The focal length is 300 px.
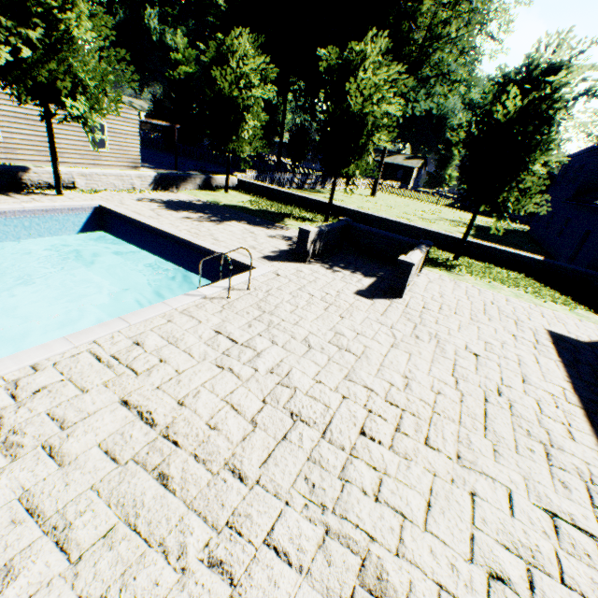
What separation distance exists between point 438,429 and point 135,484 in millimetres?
3750

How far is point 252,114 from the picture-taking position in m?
16.7

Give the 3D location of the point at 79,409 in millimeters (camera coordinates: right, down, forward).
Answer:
(-2523, 1275, 3443)

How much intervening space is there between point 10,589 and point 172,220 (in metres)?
10.6

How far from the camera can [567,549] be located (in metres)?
3.03

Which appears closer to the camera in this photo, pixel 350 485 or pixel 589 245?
pixel 350 485

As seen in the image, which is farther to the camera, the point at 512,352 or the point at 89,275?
the point at 89,275

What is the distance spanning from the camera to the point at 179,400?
3824 millimetres

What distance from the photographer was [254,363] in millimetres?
4734

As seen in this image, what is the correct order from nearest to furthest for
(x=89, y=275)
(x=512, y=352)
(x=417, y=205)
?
(x=512, y=352) < (x=89, y=275) < (x=417, y=205)

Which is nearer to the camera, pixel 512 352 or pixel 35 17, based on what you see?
pixel 512 352

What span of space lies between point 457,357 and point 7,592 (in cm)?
658

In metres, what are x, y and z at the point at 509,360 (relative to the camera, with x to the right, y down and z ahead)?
(4.43, 1.29, 6.29)

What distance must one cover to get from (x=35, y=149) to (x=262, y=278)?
16479mm

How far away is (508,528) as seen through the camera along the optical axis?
3.12m

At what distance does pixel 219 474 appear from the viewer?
3.07 metres

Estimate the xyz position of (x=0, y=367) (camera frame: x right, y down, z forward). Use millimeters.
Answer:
(-3695, 850, 3701)

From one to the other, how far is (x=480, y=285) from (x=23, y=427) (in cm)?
1226

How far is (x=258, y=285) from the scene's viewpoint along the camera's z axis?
289 inches

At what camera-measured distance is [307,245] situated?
30.1ft

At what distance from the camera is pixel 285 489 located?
3.06 m

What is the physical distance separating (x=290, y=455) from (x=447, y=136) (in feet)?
254

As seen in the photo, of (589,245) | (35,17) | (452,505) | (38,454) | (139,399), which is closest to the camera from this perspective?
(38,454)
